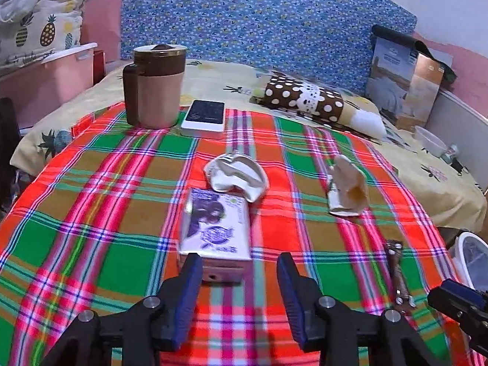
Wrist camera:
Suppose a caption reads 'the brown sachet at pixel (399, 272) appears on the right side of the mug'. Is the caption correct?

yes

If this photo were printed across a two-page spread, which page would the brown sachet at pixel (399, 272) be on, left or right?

right

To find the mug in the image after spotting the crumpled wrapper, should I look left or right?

left

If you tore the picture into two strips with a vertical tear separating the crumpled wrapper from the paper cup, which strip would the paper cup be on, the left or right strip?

right

